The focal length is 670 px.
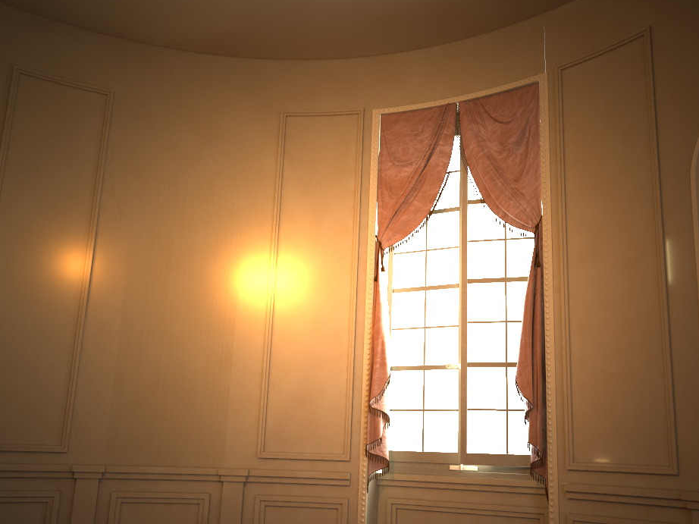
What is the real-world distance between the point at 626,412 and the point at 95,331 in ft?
12.3

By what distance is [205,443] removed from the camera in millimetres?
4988

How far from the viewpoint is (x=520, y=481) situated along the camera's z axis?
4.46 metres

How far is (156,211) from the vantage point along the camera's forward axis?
5407 mm

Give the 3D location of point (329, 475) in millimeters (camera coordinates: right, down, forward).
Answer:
(-146, 1542, 4803)

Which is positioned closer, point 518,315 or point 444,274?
point 518,315

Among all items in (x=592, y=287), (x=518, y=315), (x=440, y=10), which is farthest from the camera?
(x=440, y=10)

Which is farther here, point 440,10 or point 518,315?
point 440,10

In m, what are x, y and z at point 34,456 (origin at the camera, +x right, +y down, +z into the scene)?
(-2.19, 1.35, 4.72)

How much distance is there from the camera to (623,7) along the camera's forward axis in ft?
15.0

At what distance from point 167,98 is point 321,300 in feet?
6.94

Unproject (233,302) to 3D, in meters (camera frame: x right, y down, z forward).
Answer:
(-0.90, 0.32, 5.28)

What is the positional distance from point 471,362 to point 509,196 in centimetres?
123

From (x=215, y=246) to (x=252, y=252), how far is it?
298 millimetres

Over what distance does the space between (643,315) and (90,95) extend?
14.5ft

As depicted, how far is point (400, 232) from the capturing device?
17.1 feet

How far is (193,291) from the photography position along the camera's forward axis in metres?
5.29

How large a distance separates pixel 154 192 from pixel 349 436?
2.45 metres

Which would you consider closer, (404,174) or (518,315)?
(518,315)

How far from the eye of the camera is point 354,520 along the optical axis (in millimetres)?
4717

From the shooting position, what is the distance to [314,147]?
560 centimetres

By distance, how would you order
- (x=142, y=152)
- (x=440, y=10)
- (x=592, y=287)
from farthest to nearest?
(x=142, y=152), (x=440, y=10), (x=592, y=287)

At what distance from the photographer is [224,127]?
18.6 feet
